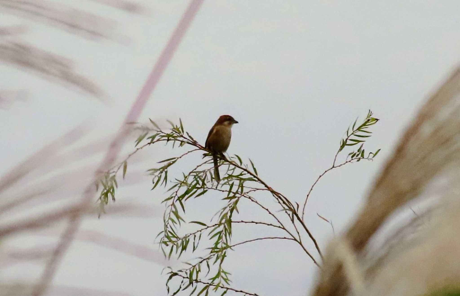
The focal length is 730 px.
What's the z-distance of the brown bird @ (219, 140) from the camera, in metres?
2.003 m.
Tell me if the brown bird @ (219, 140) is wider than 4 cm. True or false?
True.
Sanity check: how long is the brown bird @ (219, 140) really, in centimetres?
18.0 cm.
